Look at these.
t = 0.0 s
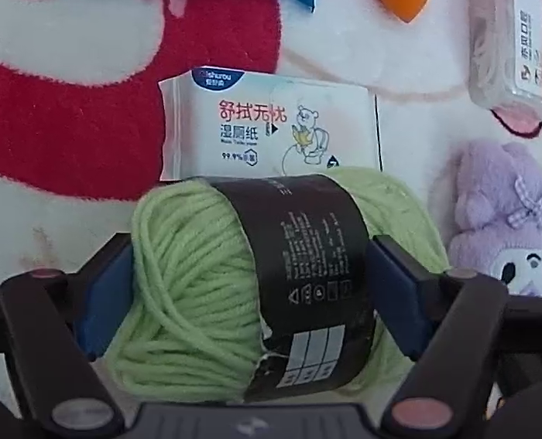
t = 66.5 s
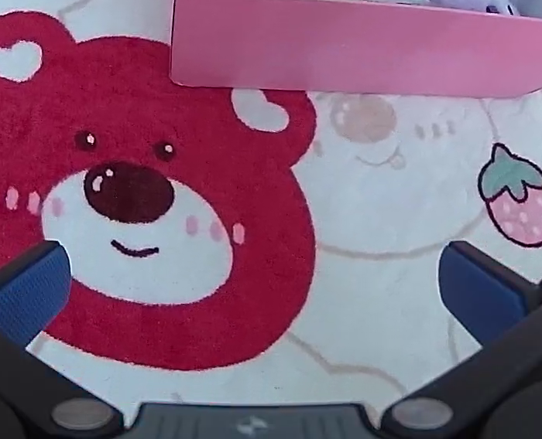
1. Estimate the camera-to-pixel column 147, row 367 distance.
32.1 centimetres
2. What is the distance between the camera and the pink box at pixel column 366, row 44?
33.0 centimetres
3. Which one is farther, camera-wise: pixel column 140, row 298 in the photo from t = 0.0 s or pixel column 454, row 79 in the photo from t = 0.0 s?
Pixel column 454, row 79 in the photo from t = 0.0 s
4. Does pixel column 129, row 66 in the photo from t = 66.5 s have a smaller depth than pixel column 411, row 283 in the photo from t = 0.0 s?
Nope
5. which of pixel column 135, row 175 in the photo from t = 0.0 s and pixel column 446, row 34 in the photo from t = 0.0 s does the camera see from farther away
Pixel column 446, row 34 in the photo from t = 0.0 s
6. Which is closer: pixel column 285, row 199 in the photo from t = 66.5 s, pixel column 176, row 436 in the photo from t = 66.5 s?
Pixel column 176, row 436 in the photo from t = 66.5 s
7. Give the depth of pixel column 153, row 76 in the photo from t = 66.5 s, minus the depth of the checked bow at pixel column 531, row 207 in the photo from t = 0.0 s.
10.6 centimetres
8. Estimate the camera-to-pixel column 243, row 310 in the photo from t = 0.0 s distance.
14.2 centimetres
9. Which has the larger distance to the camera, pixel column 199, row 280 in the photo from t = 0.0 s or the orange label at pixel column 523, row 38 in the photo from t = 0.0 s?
The orange label at pixel column 523, row 38 in the photo from t = 0.0 s
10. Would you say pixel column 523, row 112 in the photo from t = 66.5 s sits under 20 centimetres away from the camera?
Nope
